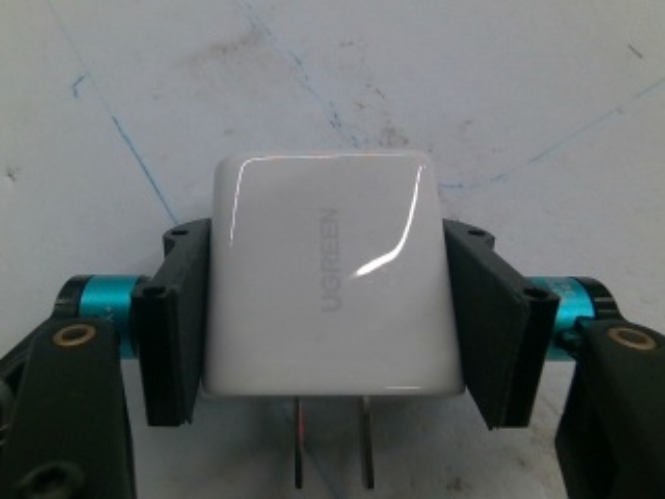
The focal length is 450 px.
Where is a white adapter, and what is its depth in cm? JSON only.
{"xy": [333, 306], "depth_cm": 8.0}
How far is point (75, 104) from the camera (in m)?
0.135
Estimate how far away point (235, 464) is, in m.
0.099
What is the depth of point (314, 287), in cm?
8.1
